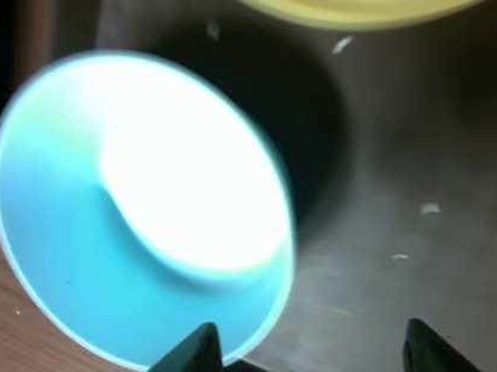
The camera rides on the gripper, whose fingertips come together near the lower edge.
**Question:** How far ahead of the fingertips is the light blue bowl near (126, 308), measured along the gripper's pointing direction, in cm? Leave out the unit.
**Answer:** 6.7

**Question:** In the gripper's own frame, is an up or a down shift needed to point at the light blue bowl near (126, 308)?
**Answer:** down

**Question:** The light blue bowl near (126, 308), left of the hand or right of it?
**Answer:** left

